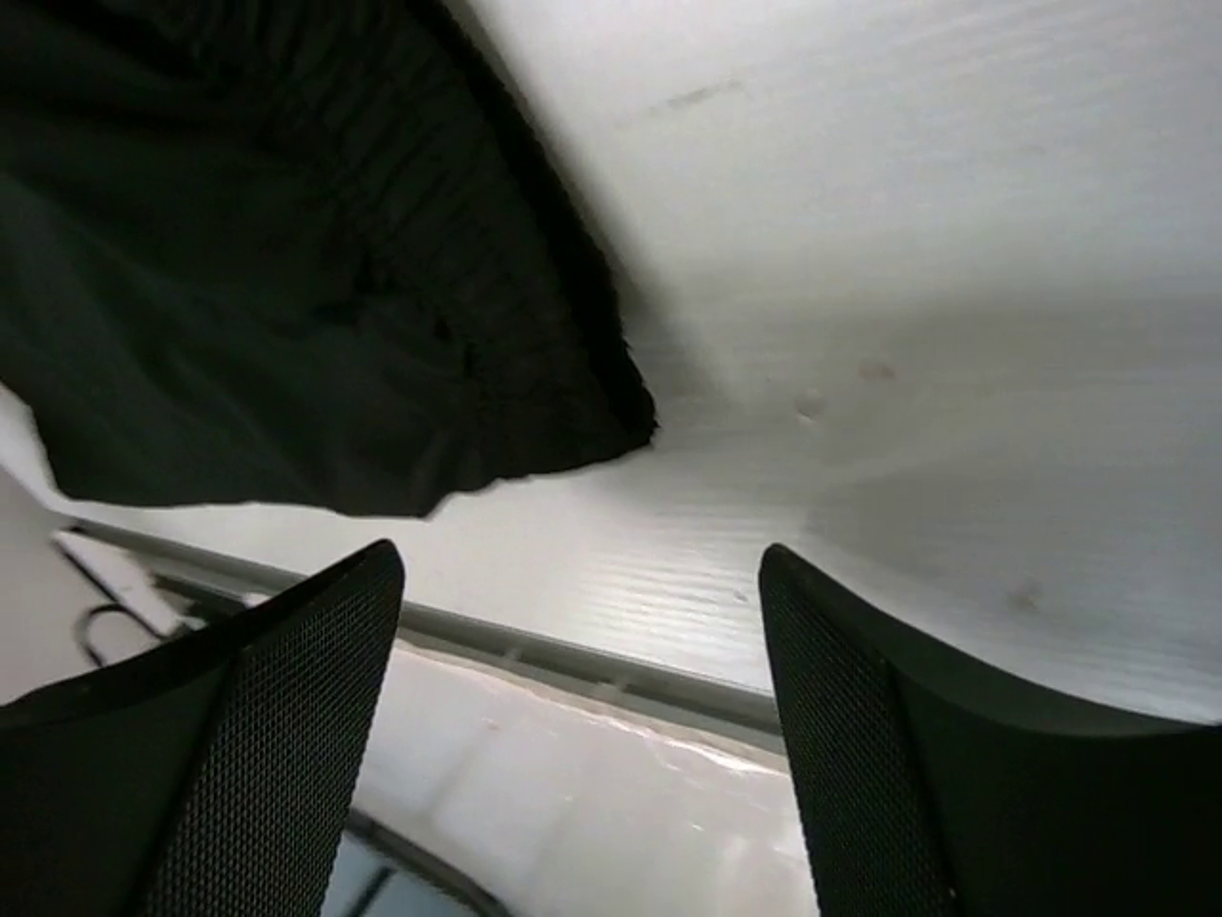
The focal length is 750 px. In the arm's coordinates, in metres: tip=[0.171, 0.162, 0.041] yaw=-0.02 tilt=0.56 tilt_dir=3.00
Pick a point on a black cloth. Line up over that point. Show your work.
Black cloth: at (302, 272)
Going straight down, the gripper lands at: (657, 458)
Gap right in the image: about -0.075 m
Gap up in the image: about 0.034 m
Image right, in the arm's axes = (cos(yaw), sin(yaw)) = (cos(-0.02), sin(-0.02)) = (1.000, -0.020)
Image up, in the arm's axes = (-sin(yaw), cos(yaw)) = (0.020, 1.000)
Move = gap right * image right + gap up * image up = -0.075 * (1.000, -0.020) + 0.034 * (0.020, 1.000) = (-0.074, 0.036) m
New position = tip + move = (0.171, 0.162) + (-0.074, 0.036) = (0.097, 0.198) m
Distance to move = sqrt((-0.074)^2 + 0.036^2) = 0.082 m
Lined up before the move (within 0.02 m)? 0.082 >= 0.02, so no
